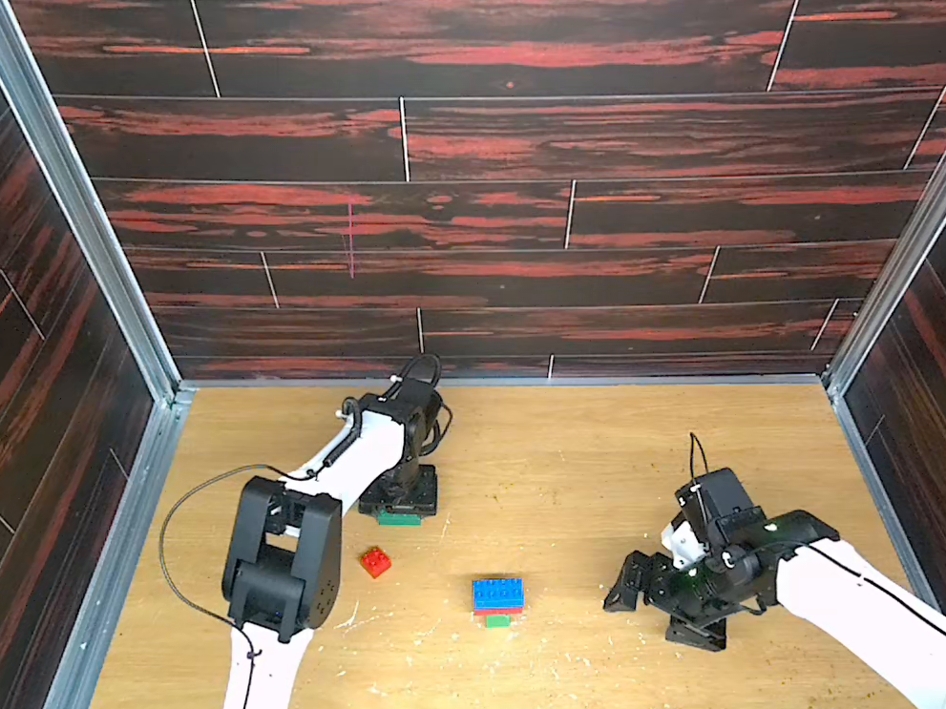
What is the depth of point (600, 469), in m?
1.118
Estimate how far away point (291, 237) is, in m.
1.014
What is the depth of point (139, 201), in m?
0.983
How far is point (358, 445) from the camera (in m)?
0.729
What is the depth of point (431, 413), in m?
0.921
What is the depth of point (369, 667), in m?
0.908
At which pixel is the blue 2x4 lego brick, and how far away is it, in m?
(490, 594), 0.890 m
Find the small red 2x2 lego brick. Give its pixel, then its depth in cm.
(372, 559), 98.5 cm
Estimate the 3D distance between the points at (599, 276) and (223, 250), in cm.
56.7
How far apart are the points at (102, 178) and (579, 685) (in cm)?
93.4
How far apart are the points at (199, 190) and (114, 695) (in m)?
0.683
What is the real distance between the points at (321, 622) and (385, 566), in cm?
32.7
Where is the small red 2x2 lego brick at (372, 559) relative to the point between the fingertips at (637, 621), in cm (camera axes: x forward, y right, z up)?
13.5, -34.0, 5.4
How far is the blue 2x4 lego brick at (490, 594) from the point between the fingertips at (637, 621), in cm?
18.3
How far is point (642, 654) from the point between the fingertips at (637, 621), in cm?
9.3
